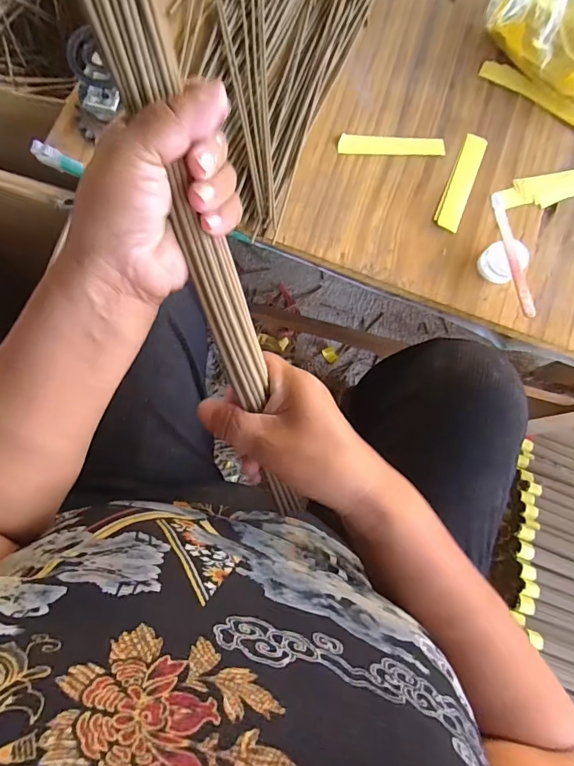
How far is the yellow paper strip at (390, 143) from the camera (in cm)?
44.2
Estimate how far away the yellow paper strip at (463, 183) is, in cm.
43.5
